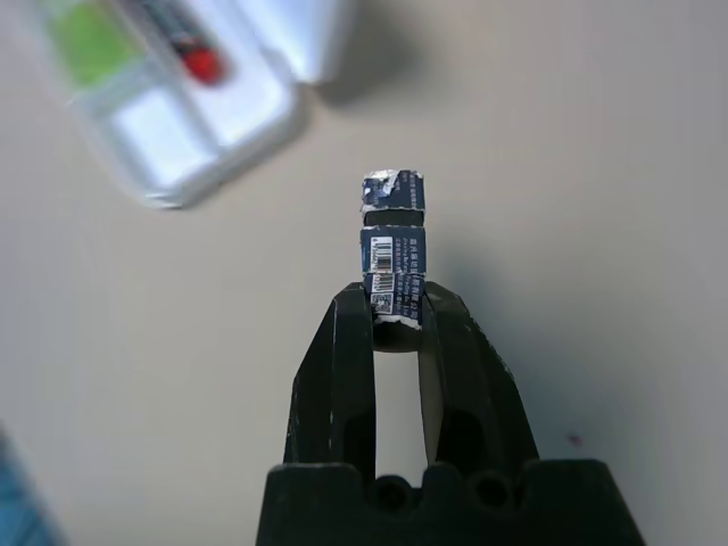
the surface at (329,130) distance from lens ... 8.2 inches.
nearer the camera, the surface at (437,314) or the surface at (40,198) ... The surface at (437,314).
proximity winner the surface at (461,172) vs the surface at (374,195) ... The surface at (374,195).
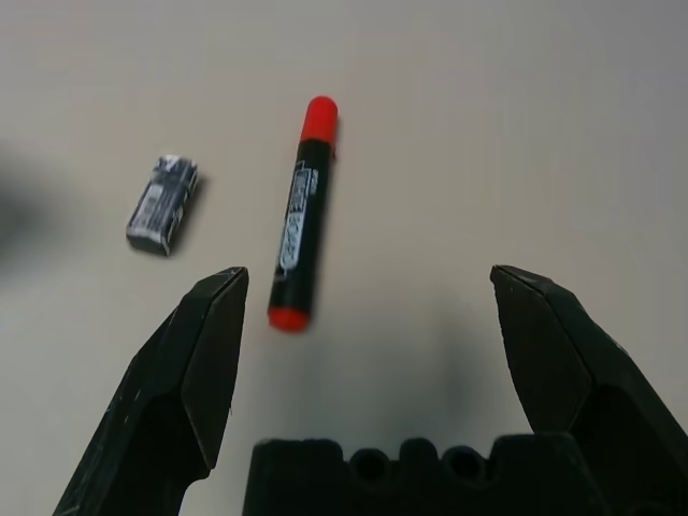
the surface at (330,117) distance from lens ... 8.8 inches.
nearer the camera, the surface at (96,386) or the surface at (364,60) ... The surface at (96,386).
